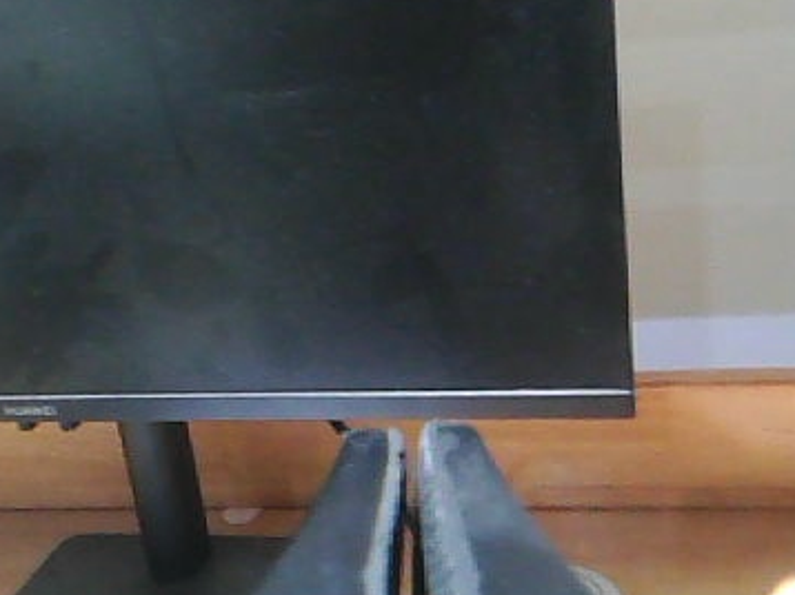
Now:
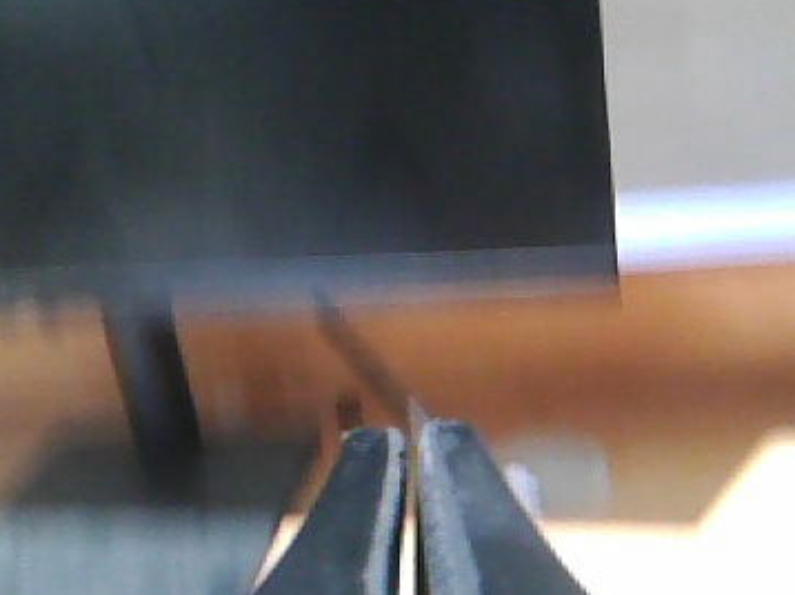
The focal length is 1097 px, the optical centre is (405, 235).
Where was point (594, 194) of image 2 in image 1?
[611, 322]
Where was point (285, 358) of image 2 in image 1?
[298, 472]
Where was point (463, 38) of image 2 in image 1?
[488, 167]
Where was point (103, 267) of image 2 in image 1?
[127, 380]
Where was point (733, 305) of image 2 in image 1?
[749, 429]
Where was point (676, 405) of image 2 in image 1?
[692, 530]
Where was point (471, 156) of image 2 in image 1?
[495, 280]
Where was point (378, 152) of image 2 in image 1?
[403, 273]
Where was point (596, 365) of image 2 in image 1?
[611, 486]
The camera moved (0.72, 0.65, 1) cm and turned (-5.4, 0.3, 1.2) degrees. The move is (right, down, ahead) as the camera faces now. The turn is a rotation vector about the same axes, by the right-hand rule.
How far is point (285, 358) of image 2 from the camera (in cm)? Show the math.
Same point in image 1: (298, 472)
Lens distortion: small
Corrected for the turn = (298, 472) rotated by (5.4, -0.3, -1.2) degrees = (298, 368)
Shift in x = 298 - 285 = 13 px
Pixels from centre = 298 - 405 = -107 px
Depth = (focal length × move right - pixels from centre × move ahead) / shift = (1097 × 0.72 - (-107) × 1) / 13 = (789.84 - (-107)) / 13 = 896.84 / 13 = 69.0 cm
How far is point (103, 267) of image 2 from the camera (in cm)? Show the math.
Same point in image 1: (127, 380)
Lens distortion: small
Corrected for the turn = (127, 380) rotated by (5.4, -0.3, -1.2) degrees = (125, 282)
Shift in x = 125 - 103 = 22 px
Pixels from centre = 125 - 405 = -280 px
Depth = (focal length × move right - pixels from centre × move ahead) / shift = (1097 × 0.72 - (-280) × 1) / 22 = (789.84 - (-280)) / 22 = 1069.84 / 22 = 48.6 cm
